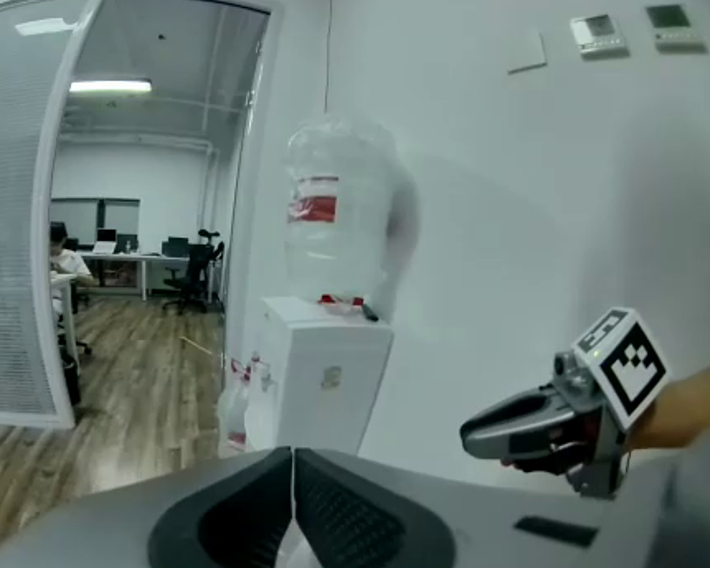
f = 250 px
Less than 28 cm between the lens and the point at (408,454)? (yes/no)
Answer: no
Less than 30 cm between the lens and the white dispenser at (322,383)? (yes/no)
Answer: no
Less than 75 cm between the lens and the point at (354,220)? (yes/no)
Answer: yes
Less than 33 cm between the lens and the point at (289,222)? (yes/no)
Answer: no
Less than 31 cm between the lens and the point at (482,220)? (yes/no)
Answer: no
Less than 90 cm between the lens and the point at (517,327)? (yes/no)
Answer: yes
